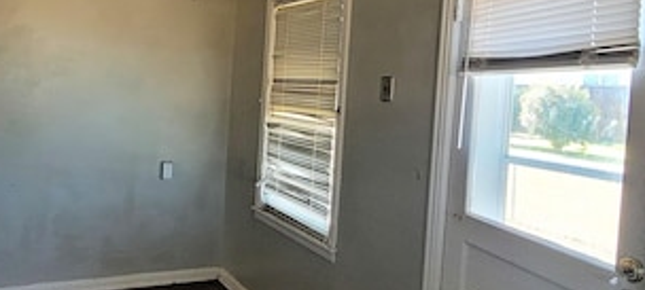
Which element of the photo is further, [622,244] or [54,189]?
[54,189]

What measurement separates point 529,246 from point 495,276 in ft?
0.60

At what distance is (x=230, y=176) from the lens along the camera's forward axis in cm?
381

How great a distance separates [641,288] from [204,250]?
2.89 metres

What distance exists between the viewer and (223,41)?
12.2ft

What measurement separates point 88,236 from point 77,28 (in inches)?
51.0

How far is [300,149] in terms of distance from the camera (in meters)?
3.03

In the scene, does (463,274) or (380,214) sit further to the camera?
(380,214)

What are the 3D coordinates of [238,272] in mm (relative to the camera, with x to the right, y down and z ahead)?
(-560, 820, 3672)

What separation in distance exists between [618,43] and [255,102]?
2.29 metres

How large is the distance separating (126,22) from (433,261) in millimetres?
2352

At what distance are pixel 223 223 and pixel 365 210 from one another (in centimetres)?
165

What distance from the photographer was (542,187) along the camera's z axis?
5.86 feet

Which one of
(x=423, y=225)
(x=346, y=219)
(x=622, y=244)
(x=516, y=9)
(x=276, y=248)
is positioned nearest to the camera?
(x=622, y=244)

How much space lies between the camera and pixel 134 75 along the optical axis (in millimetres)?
3439

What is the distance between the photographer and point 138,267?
3.63 m

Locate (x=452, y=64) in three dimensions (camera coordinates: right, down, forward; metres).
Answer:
(0.44, -0.28, 2.02)

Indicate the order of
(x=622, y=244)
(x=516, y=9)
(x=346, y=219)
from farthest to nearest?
1. (x=346, y=219)
2. (x=516, y=9)
3. (x=622, y=244)

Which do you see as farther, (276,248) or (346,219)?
(276,248)

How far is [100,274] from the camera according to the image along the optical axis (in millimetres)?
3489

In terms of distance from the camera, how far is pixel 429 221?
2.14m

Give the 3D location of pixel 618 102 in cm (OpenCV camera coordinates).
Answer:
(73, -11, 155)

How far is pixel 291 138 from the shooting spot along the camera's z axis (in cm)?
311
